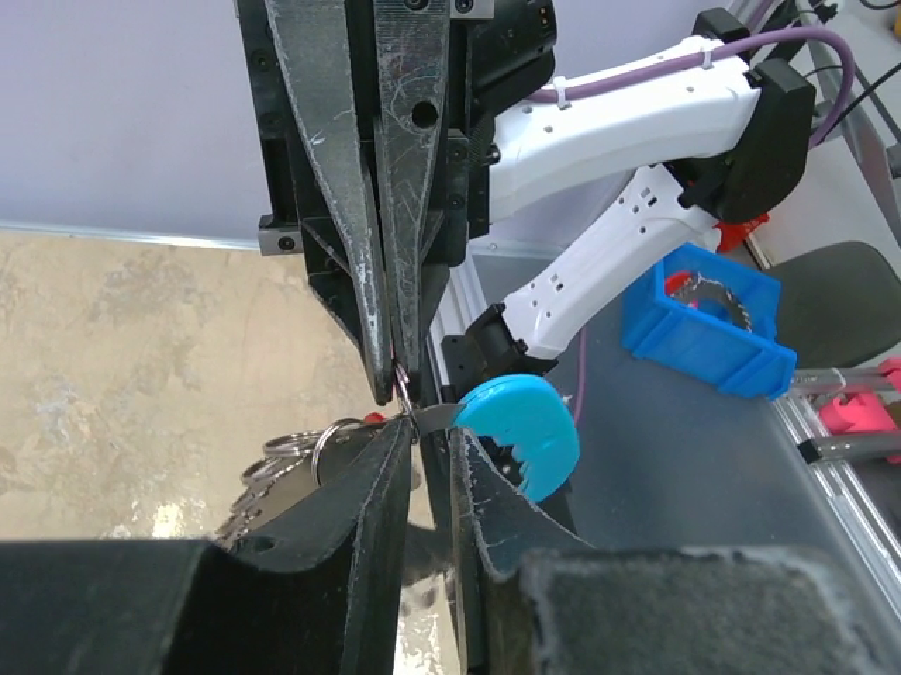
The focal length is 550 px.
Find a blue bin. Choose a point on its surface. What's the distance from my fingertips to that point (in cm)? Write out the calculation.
Where the fingertips would meet: at (429, 432), depth ~ 14.8 cm
Blue bin: at (693, 341), depth ~ 73.0 cm
Forward = object depth - fingertip depth = 73.0 - 14.8 = 58.2 cm
Right of the fingertips ~ 32.0 cm
Down from the fingertips ~ -2.6 cm
Total distance = sqrt(forward**2 + right**2 + down**2) = sqrt(58.2**2 + 32.0**2 + (-2.6)**2) = 66.5 cm
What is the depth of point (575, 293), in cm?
49.6
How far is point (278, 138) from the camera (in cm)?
18.2
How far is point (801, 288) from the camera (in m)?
1.30
